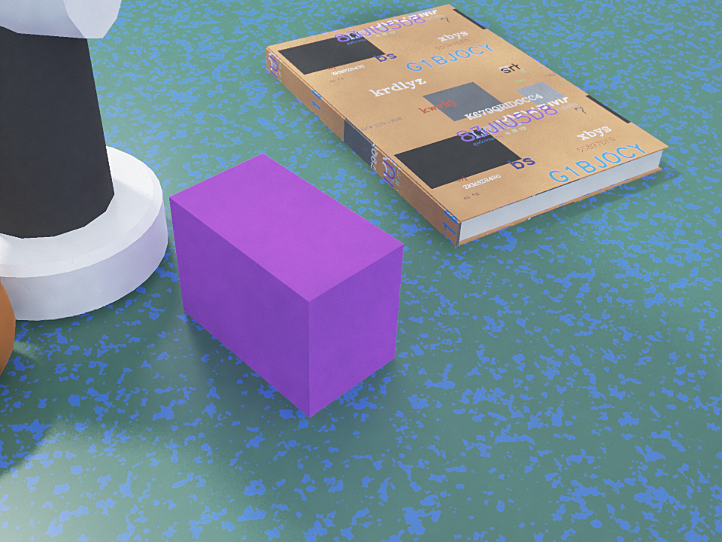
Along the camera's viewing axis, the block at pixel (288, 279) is 35.5 cm out.
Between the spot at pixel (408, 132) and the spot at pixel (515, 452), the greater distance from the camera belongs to the spot at pixel (408, 132).
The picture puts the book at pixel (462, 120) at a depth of 55.3 cm.
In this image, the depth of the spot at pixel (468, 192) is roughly 49.4 cm.
